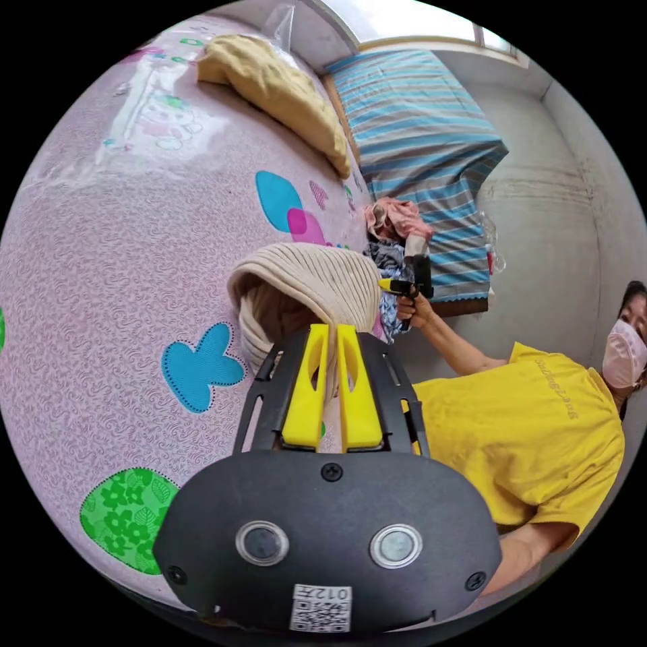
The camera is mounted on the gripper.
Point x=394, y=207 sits 95.4 cm from the camera.
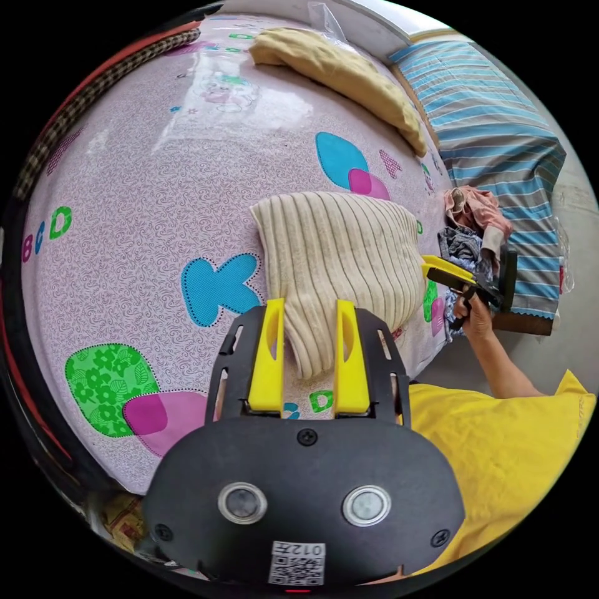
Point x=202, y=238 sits 19.2 cm from the camera.
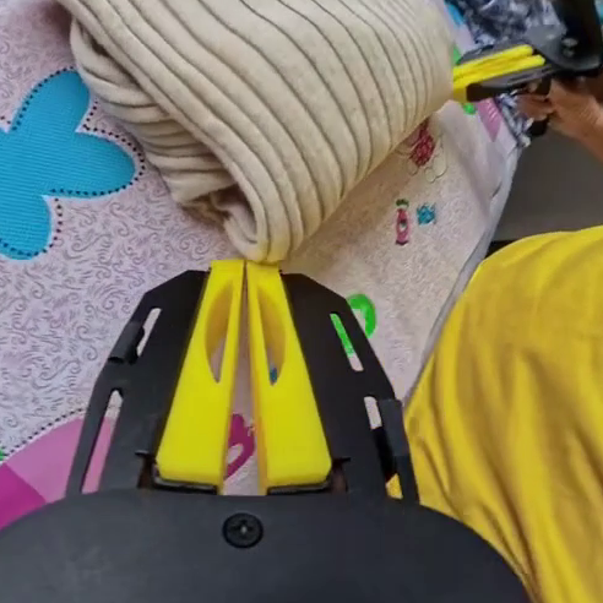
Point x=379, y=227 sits 31.9 cm from the camera.
